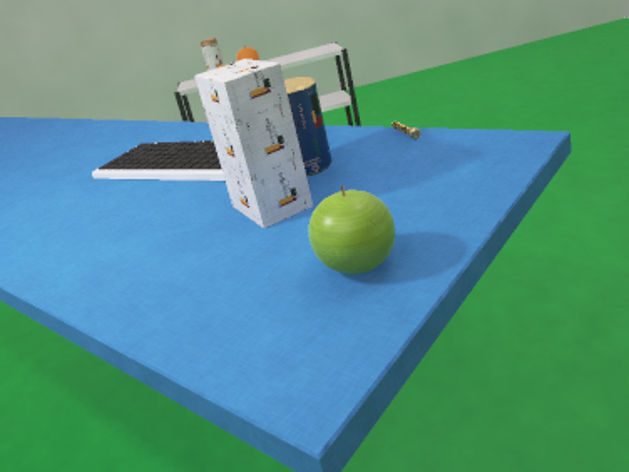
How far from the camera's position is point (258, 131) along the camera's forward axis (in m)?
0.589

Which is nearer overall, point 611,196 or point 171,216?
point 171,216

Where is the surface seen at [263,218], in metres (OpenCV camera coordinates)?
(-0.059, -0.021, 0.628)

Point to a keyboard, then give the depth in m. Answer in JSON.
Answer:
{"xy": [166, 163], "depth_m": 0.865}

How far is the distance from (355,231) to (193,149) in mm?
502

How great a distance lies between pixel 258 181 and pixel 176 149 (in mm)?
366

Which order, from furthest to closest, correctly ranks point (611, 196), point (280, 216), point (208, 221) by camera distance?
point (611, 196) → point (208, 221) → point (280, 216)

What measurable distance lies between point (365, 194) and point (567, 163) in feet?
7.288

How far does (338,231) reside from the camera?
0.478 m

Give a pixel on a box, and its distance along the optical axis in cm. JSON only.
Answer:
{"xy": [256, 139], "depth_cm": 59.1}

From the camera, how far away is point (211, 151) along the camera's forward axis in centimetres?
86.9

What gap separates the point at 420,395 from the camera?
4.929 ft

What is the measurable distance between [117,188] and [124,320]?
39.0 cm

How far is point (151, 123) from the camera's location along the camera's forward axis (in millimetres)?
1194

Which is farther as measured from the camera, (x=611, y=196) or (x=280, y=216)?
(x=611, y=196)

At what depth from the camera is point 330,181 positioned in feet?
2.336

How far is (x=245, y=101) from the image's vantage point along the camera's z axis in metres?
0.569

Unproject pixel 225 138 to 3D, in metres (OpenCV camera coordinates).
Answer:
(-0.104, -0.112, 0.620)

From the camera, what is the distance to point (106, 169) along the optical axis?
91.2 cm
